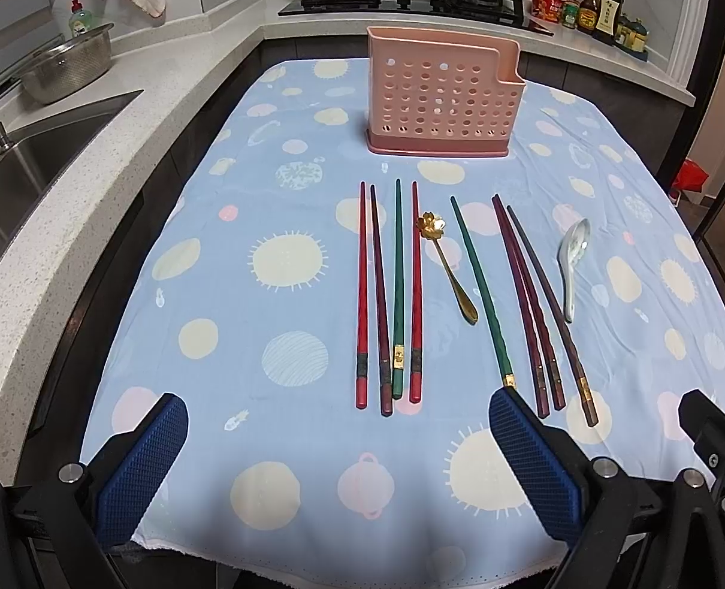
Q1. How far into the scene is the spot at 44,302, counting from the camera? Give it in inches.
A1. Approx. 9 in.

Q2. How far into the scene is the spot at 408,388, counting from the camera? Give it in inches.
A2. Approx. 10 in.

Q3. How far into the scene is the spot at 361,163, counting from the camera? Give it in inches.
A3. Approx. 16 in.

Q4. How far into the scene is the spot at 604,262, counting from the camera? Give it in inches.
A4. Approx. 13 in.

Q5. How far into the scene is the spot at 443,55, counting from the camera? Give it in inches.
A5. Approx. 13 in.

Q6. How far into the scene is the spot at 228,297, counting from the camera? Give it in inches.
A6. Approx. 12 in.

